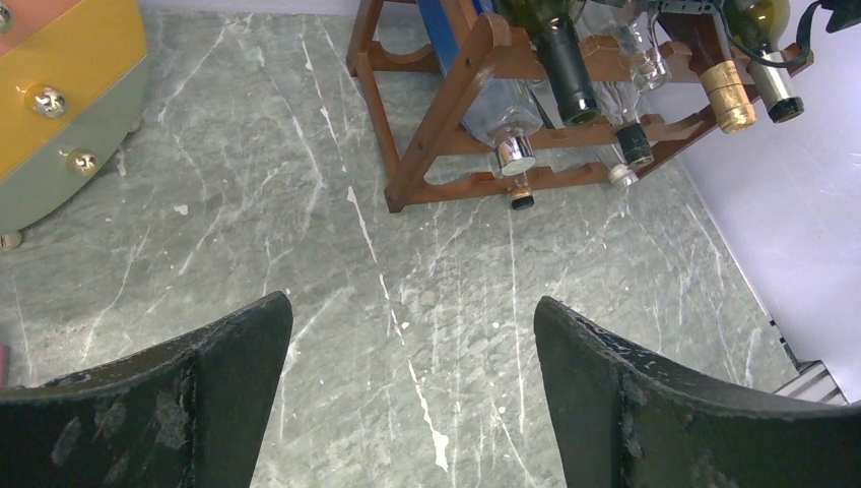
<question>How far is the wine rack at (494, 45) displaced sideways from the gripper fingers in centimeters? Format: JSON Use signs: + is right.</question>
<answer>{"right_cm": 4.9}</answer>
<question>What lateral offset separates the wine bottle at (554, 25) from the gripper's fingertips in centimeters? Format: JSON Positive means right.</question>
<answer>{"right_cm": 9.9}</answer>
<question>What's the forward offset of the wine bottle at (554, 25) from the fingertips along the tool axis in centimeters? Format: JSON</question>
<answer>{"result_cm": 26.1}</answer>
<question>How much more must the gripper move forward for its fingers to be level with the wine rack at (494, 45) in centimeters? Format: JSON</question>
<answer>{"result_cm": 21.9}</answer>
